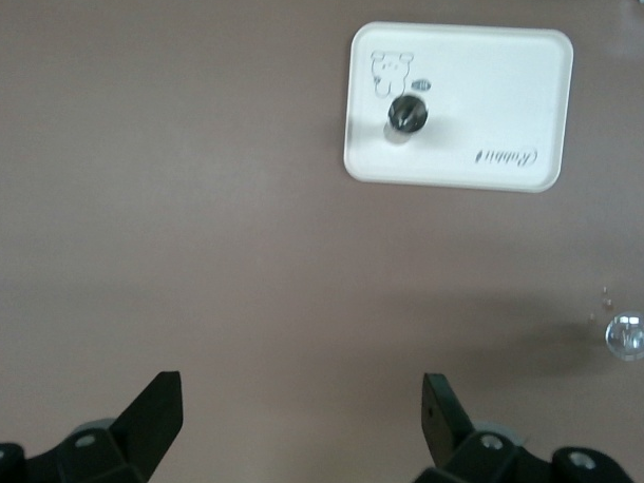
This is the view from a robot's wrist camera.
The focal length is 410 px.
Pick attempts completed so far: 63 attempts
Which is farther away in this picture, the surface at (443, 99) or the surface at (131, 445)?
the surface at (443, 99)

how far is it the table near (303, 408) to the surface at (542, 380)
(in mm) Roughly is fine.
approximately 367 mm

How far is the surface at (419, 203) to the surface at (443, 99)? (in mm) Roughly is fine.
approximately 151 mm

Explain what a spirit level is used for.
A spirit level is used to check whether a surface is perfectly horizontal or vertical.

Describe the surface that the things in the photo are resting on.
They rest on a smooth, plain greyish-brown surface that looks like a tabletop.

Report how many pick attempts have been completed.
63 pick attempts have been completed so far.

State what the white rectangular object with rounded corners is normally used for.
It looks like a tray, which is normally used for holding or carrying small items.

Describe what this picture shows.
Two black gripper fingers reach in from the bottom edge over a greyish-brown surface, with a white rounded tray holding a small dark round object at the upper right and a clear, shiny round object at the right edge.

